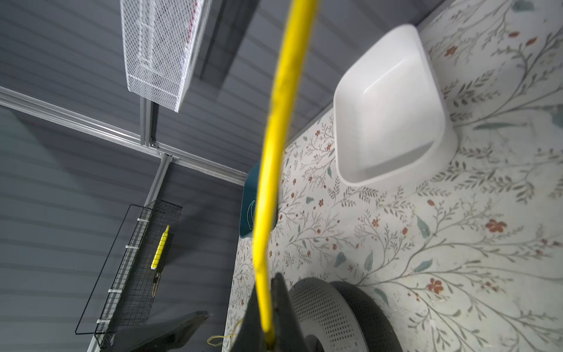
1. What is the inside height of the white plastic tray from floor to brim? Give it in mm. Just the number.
64
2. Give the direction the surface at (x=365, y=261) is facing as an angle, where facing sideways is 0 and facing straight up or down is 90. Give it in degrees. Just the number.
90
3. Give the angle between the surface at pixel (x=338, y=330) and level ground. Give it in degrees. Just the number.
1
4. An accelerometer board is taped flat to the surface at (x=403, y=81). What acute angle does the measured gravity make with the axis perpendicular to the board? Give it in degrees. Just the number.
3
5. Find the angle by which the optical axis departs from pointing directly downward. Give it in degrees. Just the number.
63
